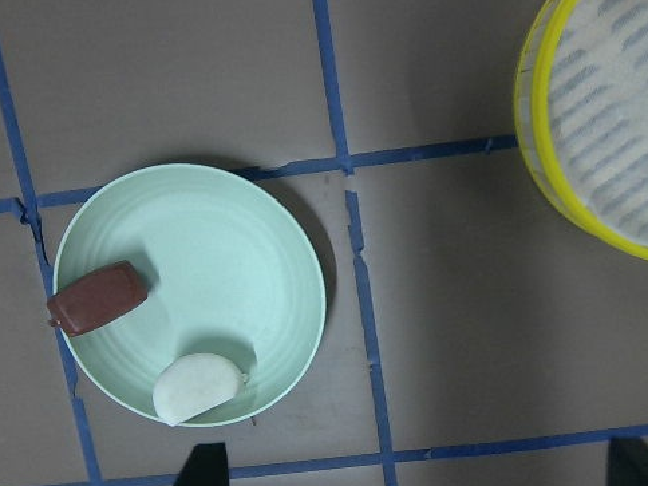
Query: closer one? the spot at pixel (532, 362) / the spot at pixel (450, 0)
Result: the spot at pixel (450, 0)
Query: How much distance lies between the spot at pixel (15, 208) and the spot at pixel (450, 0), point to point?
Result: 357 mm
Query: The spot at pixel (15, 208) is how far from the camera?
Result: 495 mm
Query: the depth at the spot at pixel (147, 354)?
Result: 511 mm
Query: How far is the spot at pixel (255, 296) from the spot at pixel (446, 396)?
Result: 175 mm
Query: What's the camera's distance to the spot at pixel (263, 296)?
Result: 489 mm
